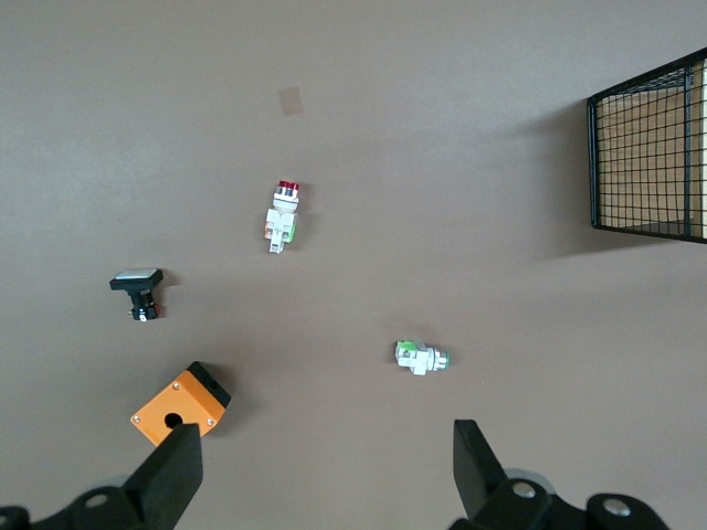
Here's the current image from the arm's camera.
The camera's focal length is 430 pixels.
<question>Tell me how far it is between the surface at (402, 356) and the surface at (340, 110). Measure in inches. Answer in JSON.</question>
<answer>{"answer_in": 12}</answer>
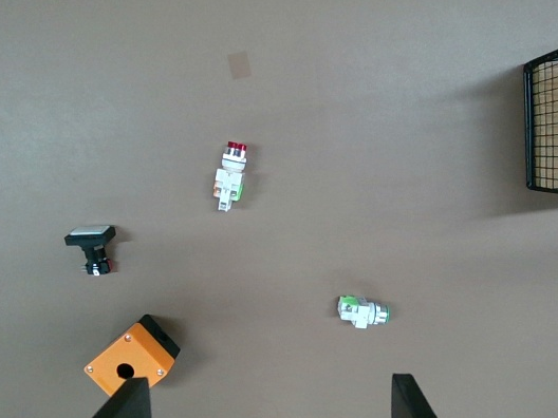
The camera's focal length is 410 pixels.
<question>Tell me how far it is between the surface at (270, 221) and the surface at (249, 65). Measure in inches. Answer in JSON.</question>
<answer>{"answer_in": 7}</answer>
